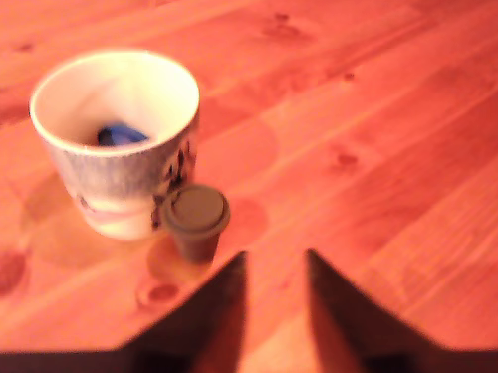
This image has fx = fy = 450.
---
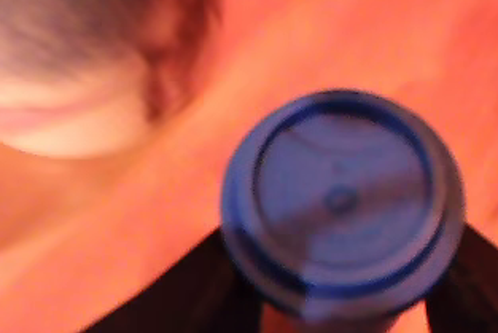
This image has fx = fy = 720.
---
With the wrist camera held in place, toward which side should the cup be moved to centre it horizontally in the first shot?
Right
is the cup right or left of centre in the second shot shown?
Right
